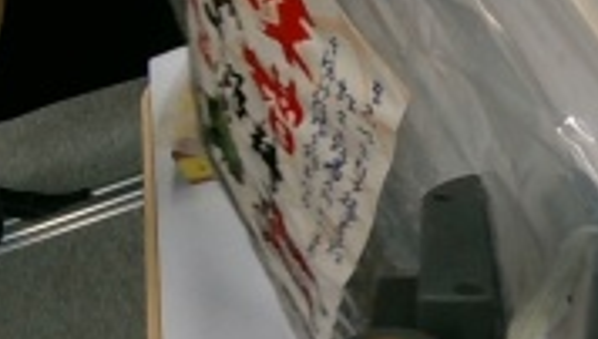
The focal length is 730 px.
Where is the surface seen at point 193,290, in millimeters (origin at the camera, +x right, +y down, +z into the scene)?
(-47, 57, 359)

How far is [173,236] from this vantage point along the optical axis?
1.270 feet

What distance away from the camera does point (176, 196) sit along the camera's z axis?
406mm

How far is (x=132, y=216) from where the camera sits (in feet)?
4.686

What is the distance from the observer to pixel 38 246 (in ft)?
4.799

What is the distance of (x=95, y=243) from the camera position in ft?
4.639

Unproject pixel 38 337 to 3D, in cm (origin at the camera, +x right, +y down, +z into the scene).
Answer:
(-41.9, 28.0, 131.8)

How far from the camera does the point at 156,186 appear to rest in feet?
1.376

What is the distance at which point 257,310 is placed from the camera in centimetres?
33.8

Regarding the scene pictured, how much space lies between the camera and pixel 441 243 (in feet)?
0.280

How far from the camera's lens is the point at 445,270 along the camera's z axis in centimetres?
7.9
